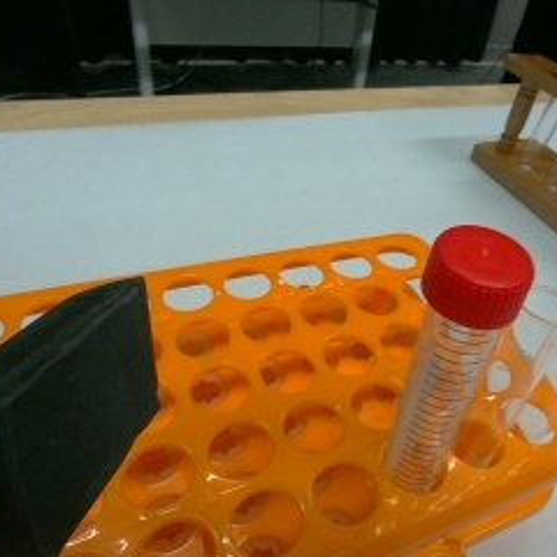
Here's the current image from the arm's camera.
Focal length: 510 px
The way the orange rack located at (249,479) must go, vertically in the frame, to land at the red cap located at (476,279) is up.
Which way the orange rack located at (249,479) moves to reach the red cap located at (476,279), left or right in the image: right.
Pushing the orange rack located at (249,479) to the red cap located at (476,279) moves it, in depth from the camera, closer
